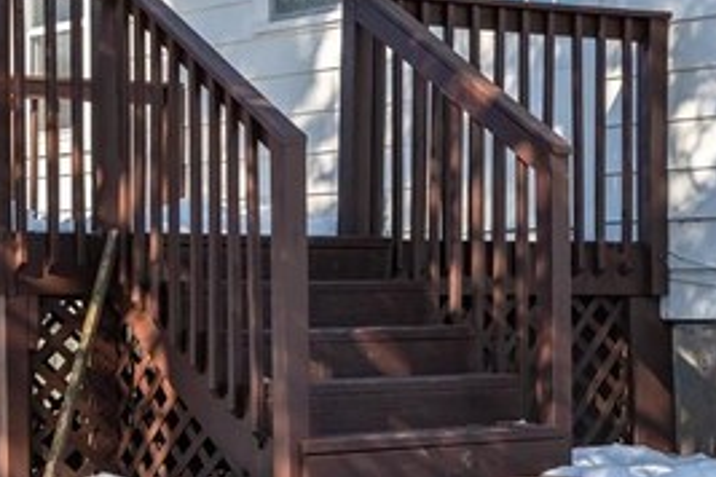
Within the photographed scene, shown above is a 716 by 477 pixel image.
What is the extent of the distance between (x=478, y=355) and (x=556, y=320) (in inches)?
20.2

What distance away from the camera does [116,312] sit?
27.0 ft

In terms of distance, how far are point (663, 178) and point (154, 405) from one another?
2.78 meters

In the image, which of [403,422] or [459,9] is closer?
[403,422]

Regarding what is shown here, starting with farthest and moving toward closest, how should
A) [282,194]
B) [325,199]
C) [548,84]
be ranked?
[325,199], [548,84], [282,194]

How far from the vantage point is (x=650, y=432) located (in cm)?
956

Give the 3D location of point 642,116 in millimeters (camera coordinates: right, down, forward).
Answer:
(1265, -545, 9613)

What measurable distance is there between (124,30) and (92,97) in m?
0.29

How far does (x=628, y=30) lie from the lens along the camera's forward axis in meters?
9.50

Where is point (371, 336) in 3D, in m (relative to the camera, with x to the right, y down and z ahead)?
(0.05, 0.37, 8.14)

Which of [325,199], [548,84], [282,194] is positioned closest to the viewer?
[282,194]

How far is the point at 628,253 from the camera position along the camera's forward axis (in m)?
9.53

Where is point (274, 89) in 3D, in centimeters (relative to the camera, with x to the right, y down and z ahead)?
(-46, -83, 1190)

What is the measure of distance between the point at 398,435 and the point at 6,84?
6.58 feet

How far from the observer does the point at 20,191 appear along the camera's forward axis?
8.09 metres

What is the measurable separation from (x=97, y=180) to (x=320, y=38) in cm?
345

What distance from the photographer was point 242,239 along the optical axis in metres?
7.84

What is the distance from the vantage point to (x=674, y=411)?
9.65m

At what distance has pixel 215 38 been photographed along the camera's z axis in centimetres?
1236

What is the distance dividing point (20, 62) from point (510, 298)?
2.12m

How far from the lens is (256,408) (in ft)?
24.3

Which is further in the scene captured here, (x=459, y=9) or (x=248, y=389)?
(x=459, y=9)

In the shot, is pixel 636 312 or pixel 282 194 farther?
pixel 636 312
